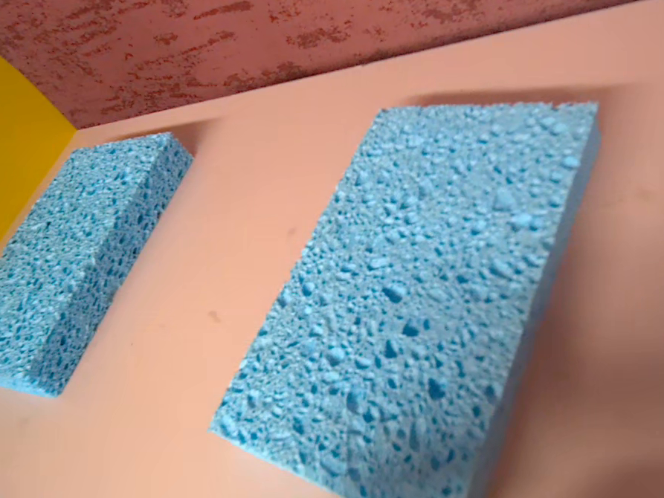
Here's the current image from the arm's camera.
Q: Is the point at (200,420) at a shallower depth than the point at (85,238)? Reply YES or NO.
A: YES
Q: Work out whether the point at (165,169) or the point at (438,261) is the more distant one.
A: the point at (165,169)
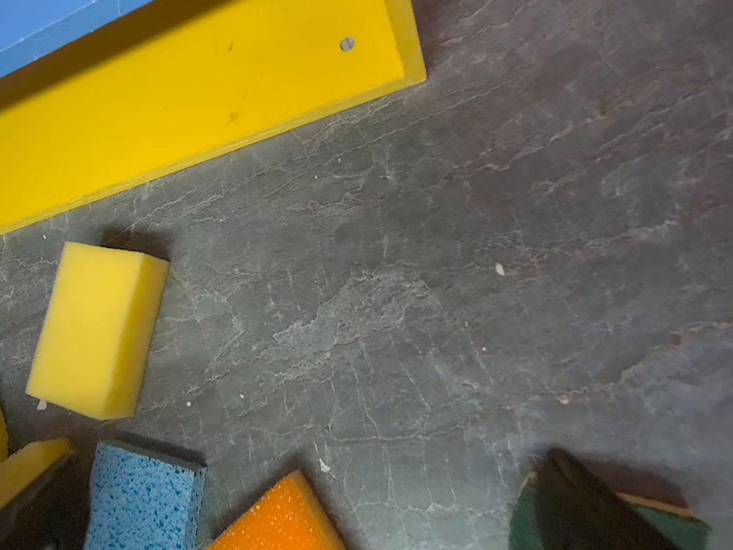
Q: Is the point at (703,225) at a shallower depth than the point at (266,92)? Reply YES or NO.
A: YES
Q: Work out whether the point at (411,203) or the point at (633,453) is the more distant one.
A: the point at (411,203)
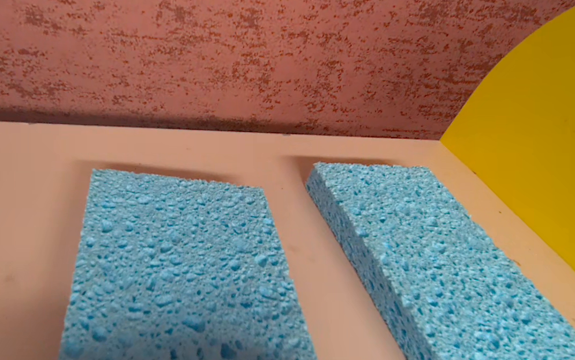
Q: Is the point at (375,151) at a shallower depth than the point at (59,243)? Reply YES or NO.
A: NO
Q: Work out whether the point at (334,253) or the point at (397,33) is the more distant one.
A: the point at (397,33)
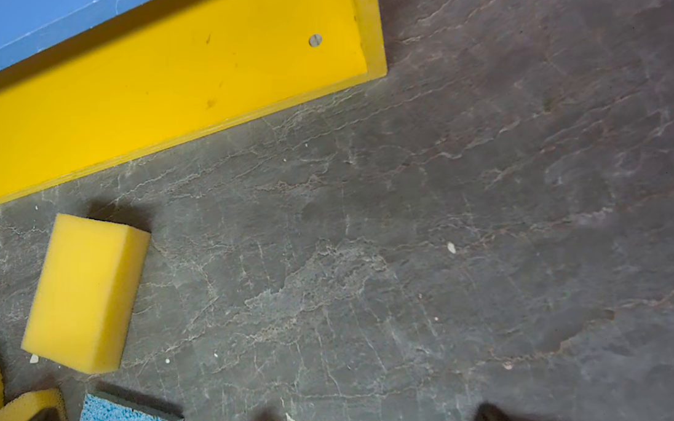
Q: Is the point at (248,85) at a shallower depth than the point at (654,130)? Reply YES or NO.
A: NO
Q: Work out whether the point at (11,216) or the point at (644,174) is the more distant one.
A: the point at (11,216)
